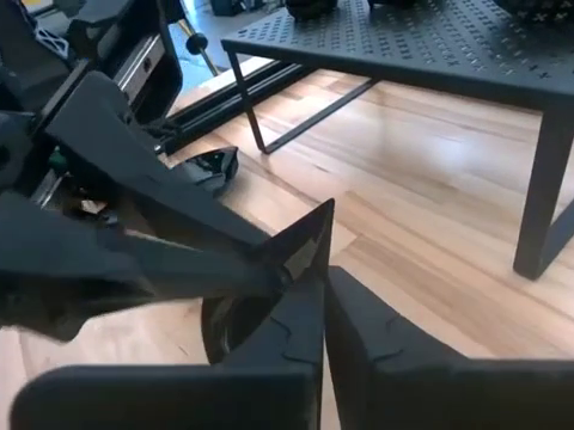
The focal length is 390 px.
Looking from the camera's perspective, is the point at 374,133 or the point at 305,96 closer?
the point at 374,133

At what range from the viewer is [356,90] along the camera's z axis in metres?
0.532

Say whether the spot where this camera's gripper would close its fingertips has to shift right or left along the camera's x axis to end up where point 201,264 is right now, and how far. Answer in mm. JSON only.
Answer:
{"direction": "left", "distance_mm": 35}

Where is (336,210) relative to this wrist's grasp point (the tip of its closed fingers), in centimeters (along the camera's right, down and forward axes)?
(3.6, -2.3, 25.3)

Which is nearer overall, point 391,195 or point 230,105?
point 391,195

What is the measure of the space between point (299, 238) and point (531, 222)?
184 mm

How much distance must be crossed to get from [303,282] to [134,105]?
128 millimetres

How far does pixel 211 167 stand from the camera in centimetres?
41.8

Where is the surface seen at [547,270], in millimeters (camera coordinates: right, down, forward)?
(178, 38, 264)

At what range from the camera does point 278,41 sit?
33.5cm

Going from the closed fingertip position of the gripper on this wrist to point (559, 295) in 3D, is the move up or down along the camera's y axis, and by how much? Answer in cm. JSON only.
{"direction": "down", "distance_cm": 3.3}

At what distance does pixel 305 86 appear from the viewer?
0.587m

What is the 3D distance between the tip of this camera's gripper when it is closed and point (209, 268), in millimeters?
33

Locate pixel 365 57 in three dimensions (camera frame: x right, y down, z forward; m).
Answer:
(0.053, -0.105, 0.261)

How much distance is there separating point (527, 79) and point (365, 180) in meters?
0.202

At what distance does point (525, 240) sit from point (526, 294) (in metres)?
0.039

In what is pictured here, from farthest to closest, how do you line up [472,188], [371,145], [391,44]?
1. [371,145]
2. [472,188]
3. [391,44]

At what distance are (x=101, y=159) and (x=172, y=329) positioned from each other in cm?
22.0

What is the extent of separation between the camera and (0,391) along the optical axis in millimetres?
300

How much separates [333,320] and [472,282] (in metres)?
0.223

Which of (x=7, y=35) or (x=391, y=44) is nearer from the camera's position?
(x=7, y=35)

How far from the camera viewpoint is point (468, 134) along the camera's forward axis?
401 millimetres

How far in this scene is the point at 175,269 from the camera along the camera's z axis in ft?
0.355

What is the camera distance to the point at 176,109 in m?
0.620

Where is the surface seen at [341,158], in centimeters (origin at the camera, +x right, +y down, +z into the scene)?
(5.9, -6.2, 42.4)

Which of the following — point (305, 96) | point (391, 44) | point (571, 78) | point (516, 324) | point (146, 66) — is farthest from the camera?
point (305, 96)

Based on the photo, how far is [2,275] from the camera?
0.096m
